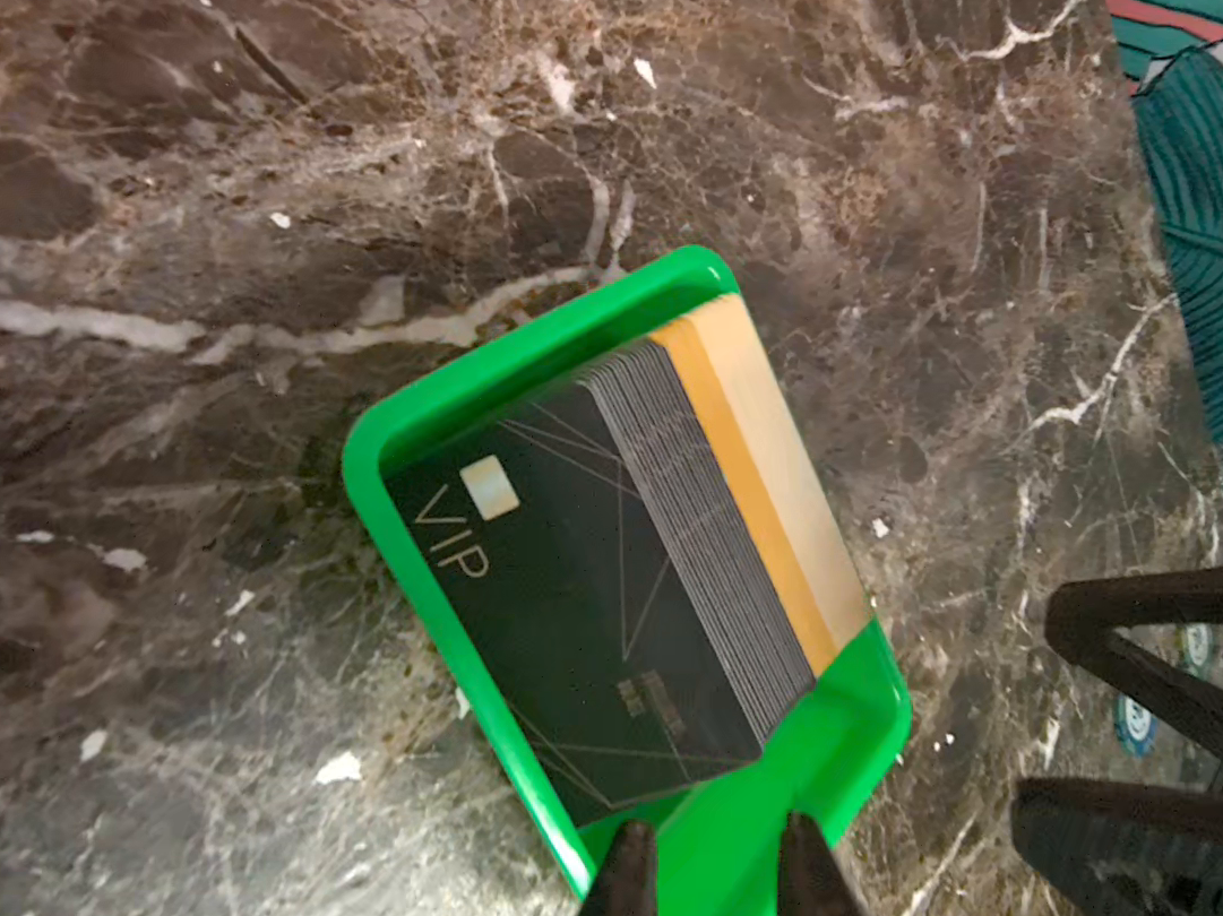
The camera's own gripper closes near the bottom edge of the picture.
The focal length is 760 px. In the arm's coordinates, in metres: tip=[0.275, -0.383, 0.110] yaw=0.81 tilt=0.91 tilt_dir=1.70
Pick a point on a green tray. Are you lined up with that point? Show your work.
Green tray: pixel (841, 736)
Going straight down, the gripper lands at: (516, 784)
Error right in the picture: about 0.097 m
Error up in the picture: about -0.005 m, after correcting for the viewing angle (in raw pixels, the point is above the landing spot)
Picture right, in the arm's axes = (cos(yaw), sin(yaw)) = (cos(0.81), sin(0.81)) = (0.689, 0.724)
Picture up, in the arm's axes = (-sin(yaw), cos(yaw)) = (-0.724, 0.689)
Move = error right * picture right + error up * picture up = 0.097 * (0.689, 0.724) + (-0.005) * (-0.724, 0.689) = (0.070, 0.067) m
New position = tip + move = (0.275, -0.383) + (0.070, 0.067) = (0.345, -0.316) m
Length of the move = sqrt(0.070^2 + 0.067^2) = 0.097 m
Lined up (within 0.02 m)? 0.097 >= 0.02, so no
